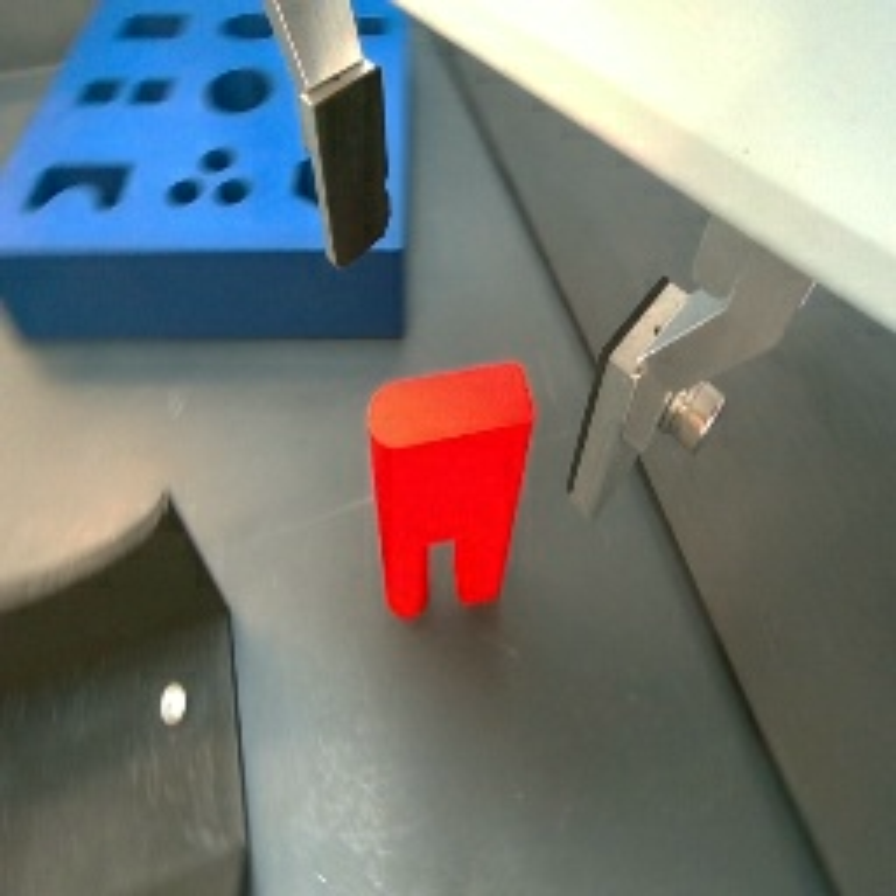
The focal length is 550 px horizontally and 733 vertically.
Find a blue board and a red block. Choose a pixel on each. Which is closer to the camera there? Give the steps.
Blue board: pixel (162, 183), depth ~ 30.4 cm
Red block: pixel (446, 449), depth ~ 17.1 cm
Compare the depths: 17.1 < 30.4
Answer: red block
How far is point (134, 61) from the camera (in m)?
0.363
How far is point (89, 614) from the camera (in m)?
0.205
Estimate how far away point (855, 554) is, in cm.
20.8
